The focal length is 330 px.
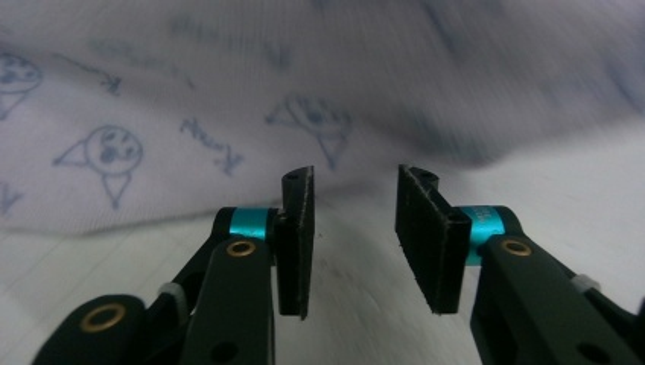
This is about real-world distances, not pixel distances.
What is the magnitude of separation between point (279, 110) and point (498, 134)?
0.340 ft

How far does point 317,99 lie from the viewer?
0.537 ft

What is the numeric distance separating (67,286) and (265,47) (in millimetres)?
143

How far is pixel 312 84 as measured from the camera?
169 millimetres

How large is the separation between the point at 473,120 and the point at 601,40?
105 mm

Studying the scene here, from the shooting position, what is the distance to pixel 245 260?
65mm

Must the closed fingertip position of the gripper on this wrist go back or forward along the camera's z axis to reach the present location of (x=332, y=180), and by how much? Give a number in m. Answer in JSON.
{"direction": "forward", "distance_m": 0.028}

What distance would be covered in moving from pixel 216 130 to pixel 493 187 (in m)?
0.12

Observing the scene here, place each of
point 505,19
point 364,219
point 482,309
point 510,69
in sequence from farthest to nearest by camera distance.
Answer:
point 505,19
point 510,69
point 364,219
point 482,309

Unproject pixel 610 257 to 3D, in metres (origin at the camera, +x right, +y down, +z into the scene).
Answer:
(0.109, 0.029, 0.124)

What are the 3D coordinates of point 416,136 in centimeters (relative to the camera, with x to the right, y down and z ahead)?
(4.3, -2.1, 15.2)

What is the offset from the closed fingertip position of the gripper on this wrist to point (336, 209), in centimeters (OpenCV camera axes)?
(-0.3, 0.4, 2.1)

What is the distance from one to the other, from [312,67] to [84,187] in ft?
0.39

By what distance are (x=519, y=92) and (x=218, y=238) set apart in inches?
6.46

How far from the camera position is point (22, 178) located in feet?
0.46

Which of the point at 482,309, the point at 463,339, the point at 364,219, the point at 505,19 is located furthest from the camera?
the point at 505,19

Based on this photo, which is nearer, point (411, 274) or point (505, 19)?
point (411, 274)

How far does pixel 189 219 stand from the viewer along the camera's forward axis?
13.1 cm

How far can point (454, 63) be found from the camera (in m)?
0.18

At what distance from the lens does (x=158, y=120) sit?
0.515ft

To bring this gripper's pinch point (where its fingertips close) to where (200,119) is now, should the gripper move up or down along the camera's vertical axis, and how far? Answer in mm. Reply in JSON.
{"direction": "up", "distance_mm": 36}

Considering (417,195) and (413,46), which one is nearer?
(417,195)

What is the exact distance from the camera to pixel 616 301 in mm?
116

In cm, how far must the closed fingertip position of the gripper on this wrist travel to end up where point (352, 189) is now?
2.6

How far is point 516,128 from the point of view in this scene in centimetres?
15.5

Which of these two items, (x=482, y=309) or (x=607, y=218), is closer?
(x=482, y=309)

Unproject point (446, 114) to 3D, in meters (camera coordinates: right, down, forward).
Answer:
(0.060, -0.032, 0.159)
